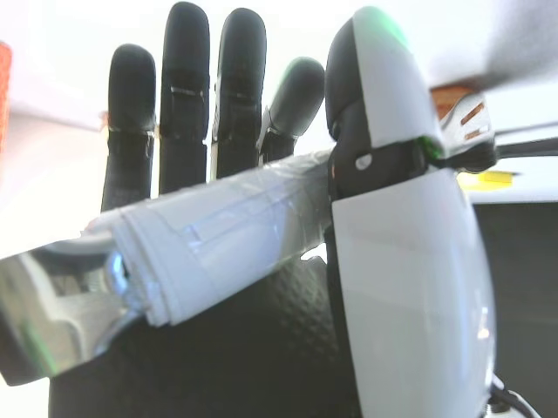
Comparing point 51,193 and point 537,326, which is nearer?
point 51,193

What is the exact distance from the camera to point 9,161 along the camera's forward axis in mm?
254

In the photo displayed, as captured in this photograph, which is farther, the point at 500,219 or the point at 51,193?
the point at 500,219

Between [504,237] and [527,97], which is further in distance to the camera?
[504,237]

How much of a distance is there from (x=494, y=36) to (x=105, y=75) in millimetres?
231

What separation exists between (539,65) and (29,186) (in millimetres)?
418

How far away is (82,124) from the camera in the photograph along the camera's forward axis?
0.893 ft

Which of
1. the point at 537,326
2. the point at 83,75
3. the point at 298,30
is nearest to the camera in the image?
the point at 298,30

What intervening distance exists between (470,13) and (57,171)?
14.18 inches

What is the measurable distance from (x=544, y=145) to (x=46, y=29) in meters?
0.335

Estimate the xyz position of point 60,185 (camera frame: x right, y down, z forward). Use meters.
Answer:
(-0.234, -0.042, 0.286)

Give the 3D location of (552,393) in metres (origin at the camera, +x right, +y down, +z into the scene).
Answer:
(0.603, 0.375, 0.566)

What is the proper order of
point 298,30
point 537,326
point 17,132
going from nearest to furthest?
1. point 298,30
2. point 17,132
3. point 537,326

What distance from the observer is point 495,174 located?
0.349m

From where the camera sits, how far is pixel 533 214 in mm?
579

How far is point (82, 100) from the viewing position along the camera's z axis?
0.728 ft

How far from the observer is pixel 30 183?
0.881ft

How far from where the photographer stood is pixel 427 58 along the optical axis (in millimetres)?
145

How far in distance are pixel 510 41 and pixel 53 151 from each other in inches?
14.80

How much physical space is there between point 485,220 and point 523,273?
0.462 feet

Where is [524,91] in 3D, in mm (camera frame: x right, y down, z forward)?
(152, -83, 163)

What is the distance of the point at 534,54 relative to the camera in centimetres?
13.1

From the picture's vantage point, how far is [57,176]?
28.3 cm
